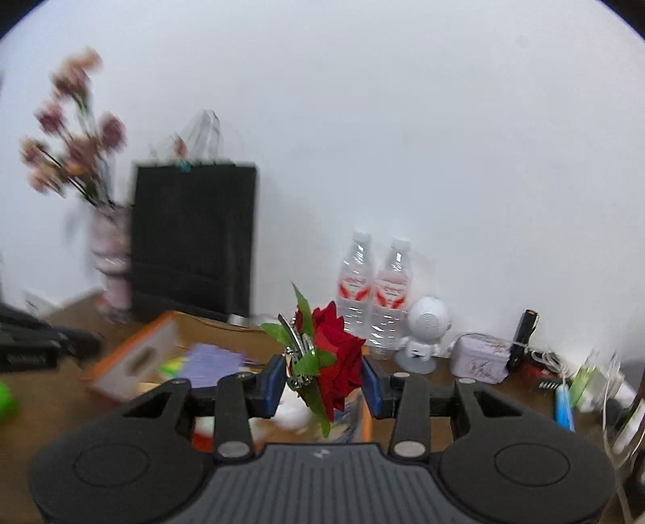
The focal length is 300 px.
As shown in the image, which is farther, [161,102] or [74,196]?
[74,196]

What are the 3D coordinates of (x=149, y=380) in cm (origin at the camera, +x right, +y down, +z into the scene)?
(-26.5, 13.7, 38.4)

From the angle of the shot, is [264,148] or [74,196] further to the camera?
[74,196]

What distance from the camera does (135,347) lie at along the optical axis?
0.35 m

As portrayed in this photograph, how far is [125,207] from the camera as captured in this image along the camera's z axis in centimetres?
50.7

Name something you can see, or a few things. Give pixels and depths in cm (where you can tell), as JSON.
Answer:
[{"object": "box", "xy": [133, 355], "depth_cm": 35.1}, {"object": "red rose clip", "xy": [339, 355]}, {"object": "small tin", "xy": [480, 359], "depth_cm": 48.1}]

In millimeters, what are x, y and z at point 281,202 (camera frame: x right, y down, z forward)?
(-79, -164, 539)

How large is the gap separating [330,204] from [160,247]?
0.33 m

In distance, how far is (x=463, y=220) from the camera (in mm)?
486

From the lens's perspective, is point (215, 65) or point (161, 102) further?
point (161, 102)

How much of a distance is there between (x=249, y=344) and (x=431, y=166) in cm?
42.9

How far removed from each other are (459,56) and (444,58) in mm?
31

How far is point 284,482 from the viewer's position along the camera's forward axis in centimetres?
4.6

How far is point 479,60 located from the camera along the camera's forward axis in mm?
377

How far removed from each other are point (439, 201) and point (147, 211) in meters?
0.54

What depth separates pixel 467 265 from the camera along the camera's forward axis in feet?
1.67

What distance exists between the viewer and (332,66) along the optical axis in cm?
43.8

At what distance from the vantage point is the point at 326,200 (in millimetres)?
523
